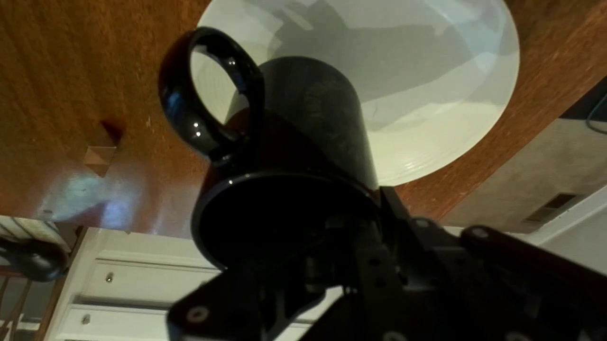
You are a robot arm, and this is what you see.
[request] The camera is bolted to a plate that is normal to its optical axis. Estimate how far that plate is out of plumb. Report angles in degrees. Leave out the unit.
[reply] 34
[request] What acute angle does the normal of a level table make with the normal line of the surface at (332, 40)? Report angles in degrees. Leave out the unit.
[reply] 4
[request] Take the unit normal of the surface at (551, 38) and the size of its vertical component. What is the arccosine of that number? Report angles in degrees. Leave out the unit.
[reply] 0
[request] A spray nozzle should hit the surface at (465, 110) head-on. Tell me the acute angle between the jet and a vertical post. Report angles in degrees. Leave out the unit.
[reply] 22
